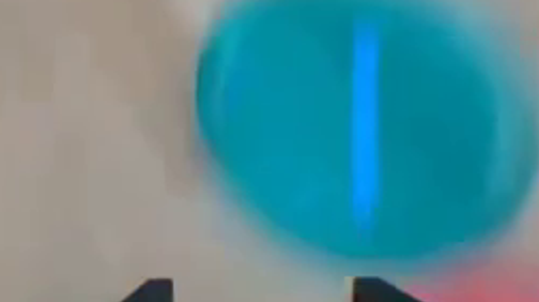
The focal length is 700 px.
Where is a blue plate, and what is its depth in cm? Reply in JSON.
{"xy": [368, 108], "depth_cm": 31.5}
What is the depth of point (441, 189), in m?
0.302
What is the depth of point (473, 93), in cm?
32.4
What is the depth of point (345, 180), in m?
0.299
